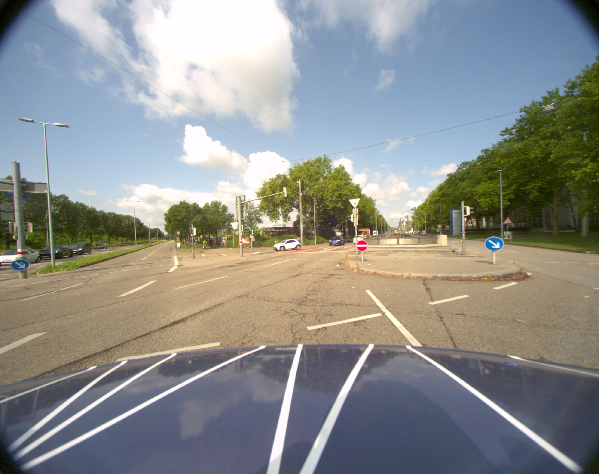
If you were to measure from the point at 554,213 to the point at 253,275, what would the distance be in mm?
71577

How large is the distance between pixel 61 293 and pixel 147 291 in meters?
3.70

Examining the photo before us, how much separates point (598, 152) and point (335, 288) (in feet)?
78.3

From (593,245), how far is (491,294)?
22033 mm

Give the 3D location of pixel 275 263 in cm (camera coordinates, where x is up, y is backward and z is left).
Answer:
(-171, -1511, 178)

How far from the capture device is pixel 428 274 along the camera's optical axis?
8.59 m

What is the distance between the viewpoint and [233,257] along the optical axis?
859 inches

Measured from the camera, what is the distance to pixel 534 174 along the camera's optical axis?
24.9m

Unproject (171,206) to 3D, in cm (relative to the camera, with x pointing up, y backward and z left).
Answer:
(549, -3526, 2173)

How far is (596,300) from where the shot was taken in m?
5.82

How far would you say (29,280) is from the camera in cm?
1179

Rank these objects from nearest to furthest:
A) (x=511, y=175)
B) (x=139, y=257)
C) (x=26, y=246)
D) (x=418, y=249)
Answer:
(x=418, y=249)
(x=139, y=257)
(x=511, y=175)
(x=26, y=246)

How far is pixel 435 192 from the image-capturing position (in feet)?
258

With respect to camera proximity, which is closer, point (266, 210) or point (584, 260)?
point (584, 260)

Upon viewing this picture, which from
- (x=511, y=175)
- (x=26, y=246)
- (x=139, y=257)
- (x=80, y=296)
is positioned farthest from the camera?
(x=26, y=246)

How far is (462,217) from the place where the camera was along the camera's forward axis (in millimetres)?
45303

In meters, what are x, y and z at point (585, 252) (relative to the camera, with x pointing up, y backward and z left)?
(-0.93, -14.44, -19.52)

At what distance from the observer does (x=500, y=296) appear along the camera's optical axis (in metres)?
5.80

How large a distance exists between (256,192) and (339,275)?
3520cm

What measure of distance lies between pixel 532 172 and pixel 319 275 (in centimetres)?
3210

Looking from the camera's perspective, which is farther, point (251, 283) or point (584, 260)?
point (584, 260)

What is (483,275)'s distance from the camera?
8285mm

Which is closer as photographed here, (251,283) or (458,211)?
(251,283)
